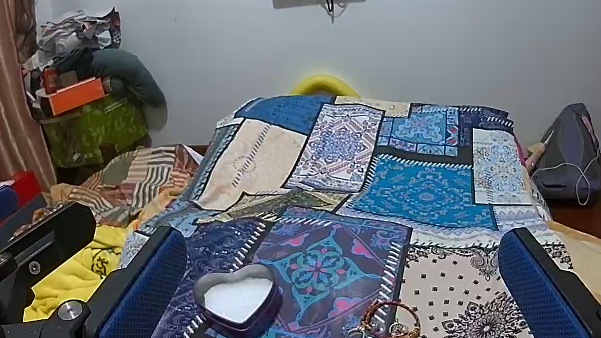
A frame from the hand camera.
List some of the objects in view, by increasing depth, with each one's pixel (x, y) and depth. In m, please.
- yellow cloth: [167, 194], 0.819 m
- orange box: [63, 100], 1.337 m

